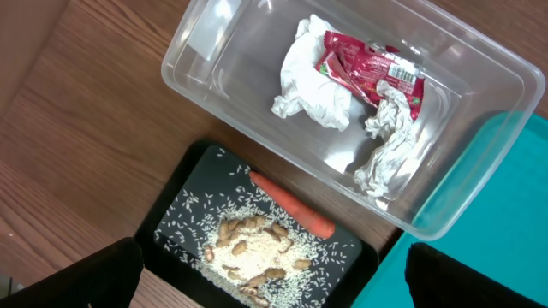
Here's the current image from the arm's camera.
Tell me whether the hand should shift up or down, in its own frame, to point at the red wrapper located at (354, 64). up
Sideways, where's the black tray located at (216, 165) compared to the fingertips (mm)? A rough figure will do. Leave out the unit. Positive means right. -78
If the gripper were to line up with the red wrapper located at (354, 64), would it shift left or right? right
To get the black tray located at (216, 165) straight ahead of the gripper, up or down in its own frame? down
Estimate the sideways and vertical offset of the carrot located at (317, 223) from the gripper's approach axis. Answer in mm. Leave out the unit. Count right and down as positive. (53, 156)
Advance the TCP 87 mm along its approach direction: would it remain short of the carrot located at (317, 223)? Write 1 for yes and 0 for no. 1
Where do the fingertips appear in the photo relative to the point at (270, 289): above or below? above
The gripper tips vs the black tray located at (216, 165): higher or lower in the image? lower
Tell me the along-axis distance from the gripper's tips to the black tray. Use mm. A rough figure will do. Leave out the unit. 257
